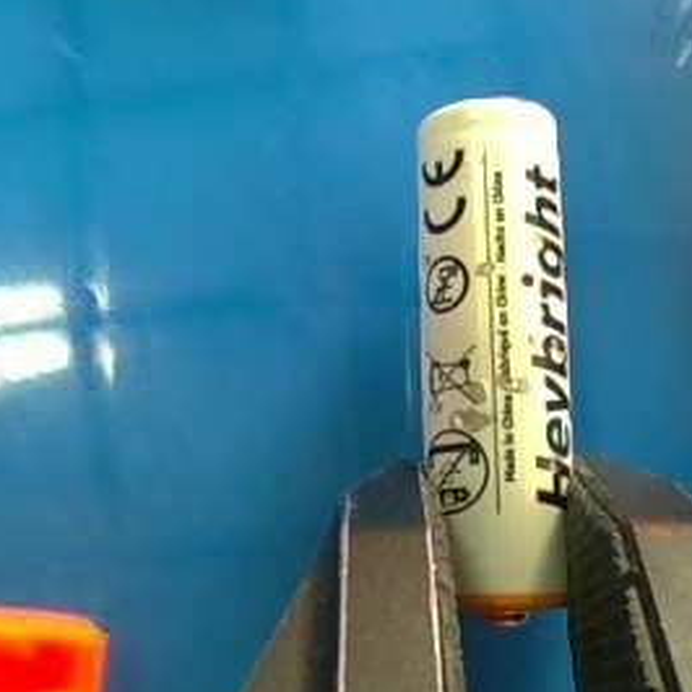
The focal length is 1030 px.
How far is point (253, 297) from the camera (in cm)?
12.3
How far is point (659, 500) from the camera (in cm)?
8.6
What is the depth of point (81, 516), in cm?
11.6
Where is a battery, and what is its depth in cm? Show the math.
Position in the image: (495, 339)
Edges: (487, 100), (504, 615)
Span in the image = sqrt((504 - 487)**2 + (615 - 100)**2) = 515 px
True span ~ 4.9 cm
Distance from the camera = focal length * true span / span in the image = 1030 * 4.9 / 515 = 9.8 cm
